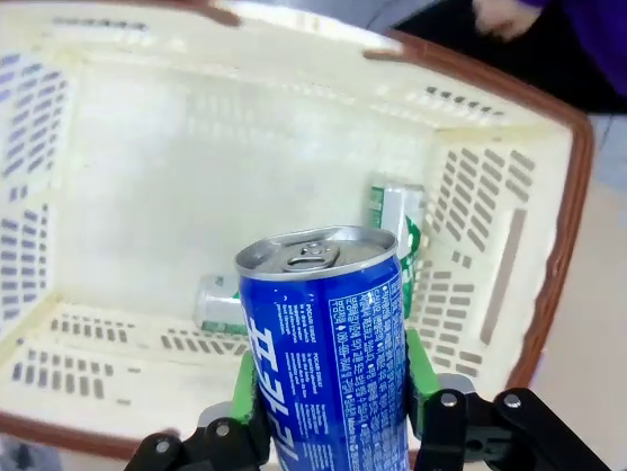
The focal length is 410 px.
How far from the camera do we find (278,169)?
0.380 meters

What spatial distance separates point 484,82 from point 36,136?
317 millimetres

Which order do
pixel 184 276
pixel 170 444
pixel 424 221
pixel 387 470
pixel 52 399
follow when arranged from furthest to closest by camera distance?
pixel 424 221 → pixel 184 276 → pixel 52 399 → pixel 387 470 → pixel 170 444

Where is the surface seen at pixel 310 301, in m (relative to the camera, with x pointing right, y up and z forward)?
(-0.001, -0.016, 0.100)

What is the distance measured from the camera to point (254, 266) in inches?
4.39

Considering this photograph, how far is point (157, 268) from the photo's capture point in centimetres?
37.4

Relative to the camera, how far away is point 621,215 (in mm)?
486

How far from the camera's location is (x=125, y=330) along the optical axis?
13.14 inches

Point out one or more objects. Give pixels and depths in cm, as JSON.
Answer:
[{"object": "paler can", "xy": [218, 305], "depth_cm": 35.6}, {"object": "green can", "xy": [400, 219], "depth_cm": 36.8}]

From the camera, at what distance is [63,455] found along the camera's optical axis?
15.05 inches

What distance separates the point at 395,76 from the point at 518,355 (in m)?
0.198

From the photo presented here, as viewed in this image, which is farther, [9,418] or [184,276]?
[184,276]

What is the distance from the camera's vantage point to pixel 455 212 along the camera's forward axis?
0.357 meters

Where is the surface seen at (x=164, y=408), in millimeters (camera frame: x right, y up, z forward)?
(-99, -113, 241)

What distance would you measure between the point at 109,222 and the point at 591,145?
400mm

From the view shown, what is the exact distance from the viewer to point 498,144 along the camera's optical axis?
30.4 centimetres

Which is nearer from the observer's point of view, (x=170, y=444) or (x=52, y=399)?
(x=170, y=444)

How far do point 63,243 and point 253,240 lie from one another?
19.2cm
